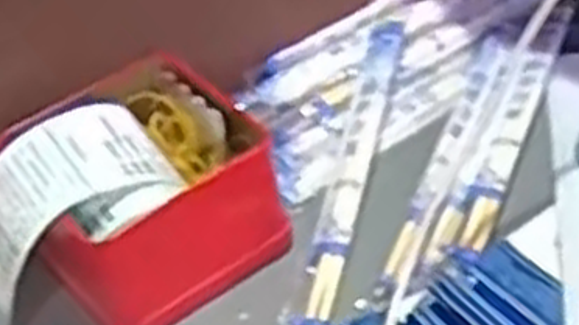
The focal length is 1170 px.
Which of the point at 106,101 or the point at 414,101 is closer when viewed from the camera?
the point at 106,101

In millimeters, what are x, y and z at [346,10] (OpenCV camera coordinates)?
(31, -82, 636)

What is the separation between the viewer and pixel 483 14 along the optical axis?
2.081 feet

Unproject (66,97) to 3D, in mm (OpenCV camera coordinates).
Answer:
(-102, -30, 547)

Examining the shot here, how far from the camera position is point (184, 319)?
515 millimetres

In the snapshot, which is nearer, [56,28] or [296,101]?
[56,28]

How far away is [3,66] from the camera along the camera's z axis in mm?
517

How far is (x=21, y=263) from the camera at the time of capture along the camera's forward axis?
49.8 centimetres

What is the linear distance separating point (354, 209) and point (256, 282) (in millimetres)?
58

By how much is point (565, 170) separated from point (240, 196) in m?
0.155

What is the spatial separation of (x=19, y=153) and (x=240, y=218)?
0.332 ft

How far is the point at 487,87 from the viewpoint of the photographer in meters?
0.599

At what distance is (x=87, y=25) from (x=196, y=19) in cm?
6.4

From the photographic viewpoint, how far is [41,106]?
0.546 metres

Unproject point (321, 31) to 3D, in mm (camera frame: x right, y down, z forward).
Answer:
(17, -70, 627)

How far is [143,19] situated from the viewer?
556 millimetres

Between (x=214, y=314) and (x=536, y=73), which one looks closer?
(x=214, y=314)

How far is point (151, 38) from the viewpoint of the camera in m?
0.565

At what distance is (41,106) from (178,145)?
0.064 metres

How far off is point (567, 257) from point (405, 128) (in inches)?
4.95

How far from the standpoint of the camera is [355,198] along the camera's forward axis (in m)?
0.549
